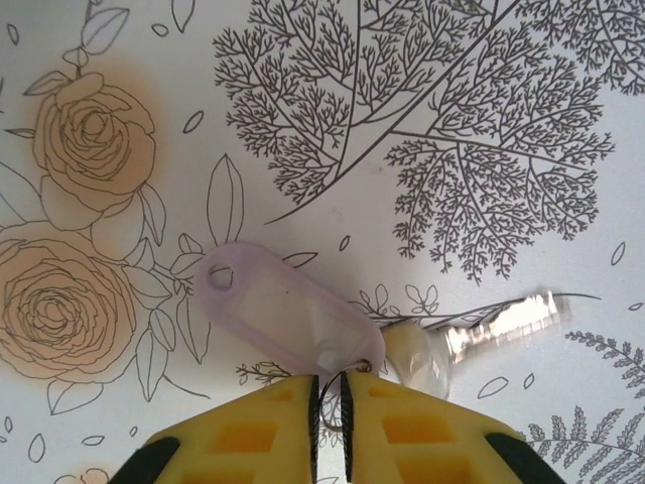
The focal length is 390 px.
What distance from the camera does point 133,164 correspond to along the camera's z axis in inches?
3.38

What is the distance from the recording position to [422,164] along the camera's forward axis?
0.284ft

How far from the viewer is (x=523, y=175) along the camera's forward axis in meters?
0.087

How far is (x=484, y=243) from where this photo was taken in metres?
0.091

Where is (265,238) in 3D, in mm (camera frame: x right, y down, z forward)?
(-14, -1, 90)

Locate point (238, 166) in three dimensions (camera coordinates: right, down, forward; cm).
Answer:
(-1.9, -1.6, 8.6)

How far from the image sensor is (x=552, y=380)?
99 millimetres

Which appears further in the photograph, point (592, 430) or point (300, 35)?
point (592, 430)

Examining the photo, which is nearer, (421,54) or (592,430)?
(421,54)

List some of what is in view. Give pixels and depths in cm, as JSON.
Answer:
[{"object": "silvery flat key", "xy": [504, 321], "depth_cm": 9.5}, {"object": "pale lilac key tag", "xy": [287, 308], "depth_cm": 9.4}]

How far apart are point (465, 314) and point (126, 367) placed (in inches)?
3.31

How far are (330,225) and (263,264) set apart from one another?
0.018 metres

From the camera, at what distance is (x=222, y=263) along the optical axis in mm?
91

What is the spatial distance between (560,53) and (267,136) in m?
0.064

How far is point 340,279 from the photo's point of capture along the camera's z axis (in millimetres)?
92

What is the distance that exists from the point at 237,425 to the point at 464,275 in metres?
0.059

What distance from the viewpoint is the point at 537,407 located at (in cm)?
10.1
